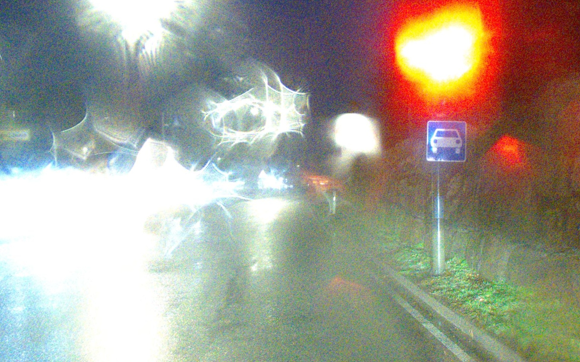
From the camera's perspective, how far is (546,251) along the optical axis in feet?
23.8

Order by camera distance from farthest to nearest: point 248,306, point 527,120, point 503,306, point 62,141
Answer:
point 62,141, point 527,120, point 248,306, point 503,306

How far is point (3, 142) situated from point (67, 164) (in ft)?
6.17

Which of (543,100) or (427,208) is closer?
(543,100)

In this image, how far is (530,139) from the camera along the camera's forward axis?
7953mm

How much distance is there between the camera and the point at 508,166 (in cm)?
960

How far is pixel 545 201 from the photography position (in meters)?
7.36

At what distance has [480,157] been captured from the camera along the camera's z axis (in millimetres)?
9704

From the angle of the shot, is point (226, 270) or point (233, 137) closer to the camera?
point (226, 270)

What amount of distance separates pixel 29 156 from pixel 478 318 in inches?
617

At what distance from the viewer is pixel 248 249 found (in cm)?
1494

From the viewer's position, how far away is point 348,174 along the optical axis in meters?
24.5

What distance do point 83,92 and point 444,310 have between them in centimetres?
1471

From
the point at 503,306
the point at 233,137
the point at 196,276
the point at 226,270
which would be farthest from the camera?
the point at 233,137

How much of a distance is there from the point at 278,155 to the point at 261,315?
63413 mm

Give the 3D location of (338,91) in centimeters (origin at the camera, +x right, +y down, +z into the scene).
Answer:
(187, -330, 2439)

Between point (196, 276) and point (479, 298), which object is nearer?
point (479, 298)

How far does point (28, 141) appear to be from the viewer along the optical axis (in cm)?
1875

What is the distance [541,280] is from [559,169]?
125 centimetres

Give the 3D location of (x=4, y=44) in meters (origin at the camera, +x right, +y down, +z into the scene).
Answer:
(-8.33, -3.81, 18.39)

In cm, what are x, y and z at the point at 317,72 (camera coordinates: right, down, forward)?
(108, -400, 2436)

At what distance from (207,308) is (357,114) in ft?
57.6

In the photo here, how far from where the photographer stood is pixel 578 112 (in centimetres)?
668
